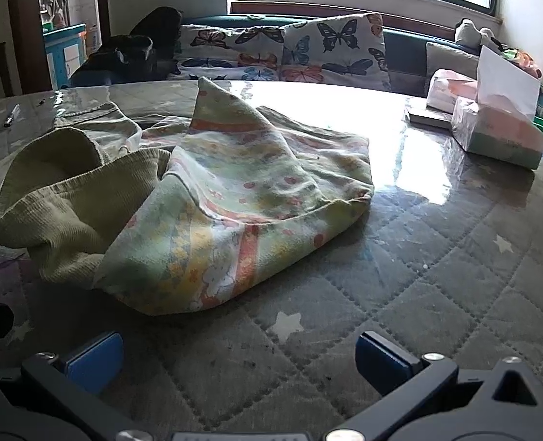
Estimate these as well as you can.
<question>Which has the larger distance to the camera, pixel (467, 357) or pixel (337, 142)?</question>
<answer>pixel (337, 142)</answer>
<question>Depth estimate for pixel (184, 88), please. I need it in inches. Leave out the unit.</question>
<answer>22.9</answer>
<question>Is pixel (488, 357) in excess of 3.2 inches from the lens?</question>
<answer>yes</answer>
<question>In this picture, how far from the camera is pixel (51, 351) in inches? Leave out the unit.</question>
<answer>6.4</answer>
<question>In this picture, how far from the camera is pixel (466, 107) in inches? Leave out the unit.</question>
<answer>16.2</answer>
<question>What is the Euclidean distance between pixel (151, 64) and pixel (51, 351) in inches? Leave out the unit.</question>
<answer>65.7</answer>
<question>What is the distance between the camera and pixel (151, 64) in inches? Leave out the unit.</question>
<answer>60.8</answer>
